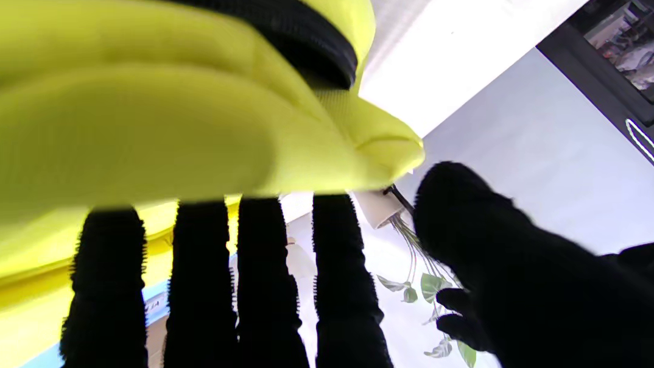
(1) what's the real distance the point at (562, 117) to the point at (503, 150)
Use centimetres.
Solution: Around 14.8 centimetres.
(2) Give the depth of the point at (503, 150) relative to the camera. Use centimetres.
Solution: Around 95.8 centimetres.
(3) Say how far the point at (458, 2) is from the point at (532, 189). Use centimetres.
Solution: Around 79.4 centimetres.
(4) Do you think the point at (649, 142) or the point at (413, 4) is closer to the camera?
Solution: The point at (413, 4).
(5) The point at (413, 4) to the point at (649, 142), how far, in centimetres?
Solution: Around 85.9 centimetres.
